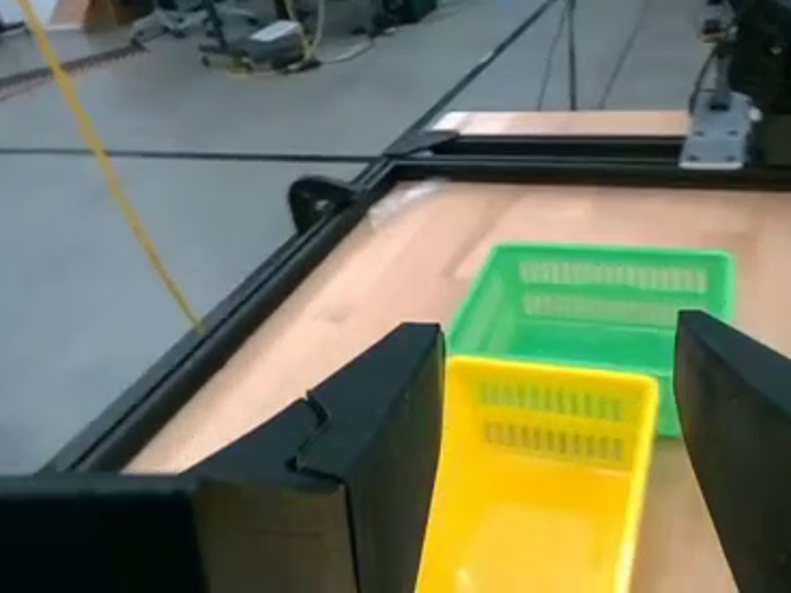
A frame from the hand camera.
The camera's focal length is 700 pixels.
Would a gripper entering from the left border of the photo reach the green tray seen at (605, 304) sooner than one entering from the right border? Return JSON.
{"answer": "no"}
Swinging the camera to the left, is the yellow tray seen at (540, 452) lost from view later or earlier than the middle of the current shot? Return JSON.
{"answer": "earlier"}
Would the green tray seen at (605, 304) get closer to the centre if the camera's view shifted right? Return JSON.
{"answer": "yes"}
